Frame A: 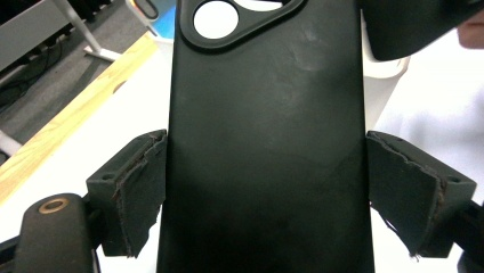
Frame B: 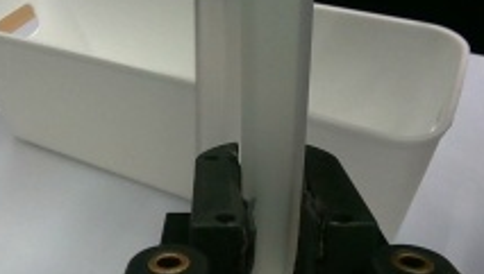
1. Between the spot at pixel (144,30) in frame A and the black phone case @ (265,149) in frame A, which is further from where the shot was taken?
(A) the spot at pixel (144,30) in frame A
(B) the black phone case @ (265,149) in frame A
A
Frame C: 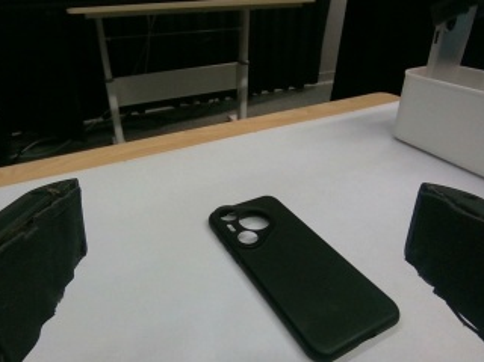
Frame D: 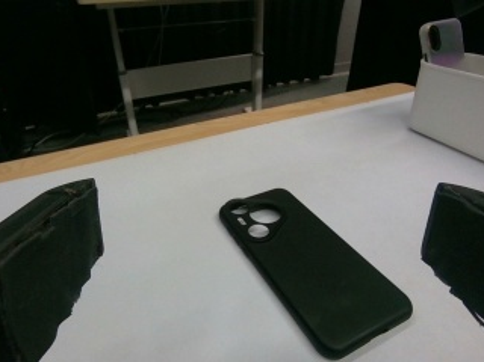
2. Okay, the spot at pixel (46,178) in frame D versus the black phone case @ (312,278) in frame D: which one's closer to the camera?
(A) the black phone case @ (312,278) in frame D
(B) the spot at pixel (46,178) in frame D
A
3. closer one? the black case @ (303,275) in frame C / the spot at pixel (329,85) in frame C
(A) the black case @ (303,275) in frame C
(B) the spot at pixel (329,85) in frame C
A
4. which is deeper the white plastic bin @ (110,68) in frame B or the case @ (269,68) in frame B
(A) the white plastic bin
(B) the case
A
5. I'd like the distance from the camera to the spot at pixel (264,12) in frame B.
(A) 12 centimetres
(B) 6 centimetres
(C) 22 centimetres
B
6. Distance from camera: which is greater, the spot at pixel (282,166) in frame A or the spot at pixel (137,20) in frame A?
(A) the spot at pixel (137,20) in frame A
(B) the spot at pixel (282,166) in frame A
A
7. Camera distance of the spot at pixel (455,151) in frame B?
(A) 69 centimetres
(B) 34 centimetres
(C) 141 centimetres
B
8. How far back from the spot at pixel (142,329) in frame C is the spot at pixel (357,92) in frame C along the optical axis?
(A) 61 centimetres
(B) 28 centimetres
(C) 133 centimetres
C
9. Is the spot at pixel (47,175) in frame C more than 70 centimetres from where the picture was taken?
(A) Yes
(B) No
B
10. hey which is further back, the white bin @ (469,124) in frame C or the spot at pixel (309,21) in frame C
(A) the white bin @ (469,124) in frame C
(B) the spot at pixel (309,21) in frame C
B
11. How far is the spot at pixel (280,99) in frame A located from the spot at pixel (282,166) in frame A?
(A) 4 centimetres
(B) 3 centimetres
B
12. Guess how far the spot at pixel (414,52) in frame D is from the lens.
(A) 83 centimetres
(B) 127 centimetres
B
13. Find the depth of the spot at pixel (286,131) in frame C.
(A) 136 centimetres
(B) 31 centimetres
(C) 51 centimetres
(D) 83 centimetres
C
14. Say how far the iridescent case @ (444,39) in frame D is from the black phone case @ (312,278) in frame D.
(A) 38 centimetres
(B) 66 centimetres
A
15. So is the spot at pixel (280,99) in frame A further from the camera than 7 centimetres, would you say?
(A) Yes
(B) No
A
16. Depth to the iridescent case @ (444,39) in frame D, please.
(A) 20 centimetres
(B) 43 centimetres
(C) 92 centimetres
B
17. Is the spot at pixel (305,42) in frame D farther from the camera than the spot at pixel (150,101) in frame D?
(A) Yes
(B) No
A
